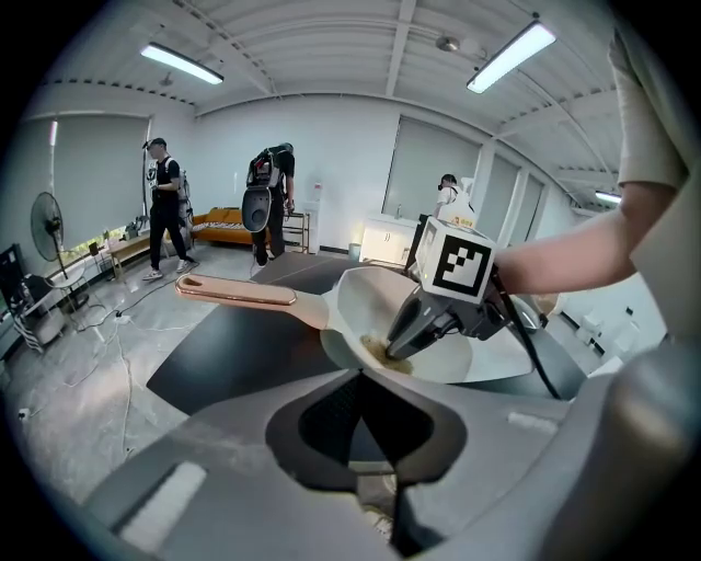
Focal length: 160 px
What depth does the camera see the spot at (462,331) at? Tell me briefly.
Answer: 0.5 ft from the camera.
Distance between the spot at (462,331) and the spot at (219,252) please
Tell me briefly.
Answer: Around 10.3 ft.
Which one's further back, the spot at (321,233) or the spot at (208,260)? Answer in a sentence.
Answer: That's the spot at (321,233).
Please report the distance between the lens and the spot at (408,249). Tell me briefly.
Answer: Depth: 7.7 ft.
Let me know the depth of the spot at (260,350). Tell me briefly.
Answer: Looks like 0.7 ft.
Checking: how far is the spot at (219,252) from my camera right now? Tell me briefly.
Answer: About 7.3 ft from the camera.
